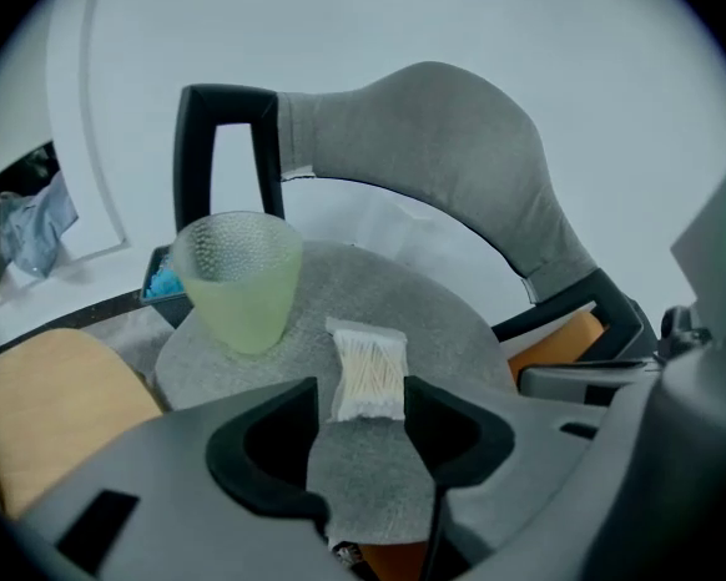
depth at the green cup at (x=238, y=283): 8.5 cm
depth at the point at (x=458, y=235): 62.5 cm
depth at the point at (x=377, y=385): 13.9 cm
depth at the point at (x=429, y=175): 30.5 cm
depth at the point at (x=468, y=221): 32.8 cm
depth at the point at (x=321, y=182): 57.5 cm
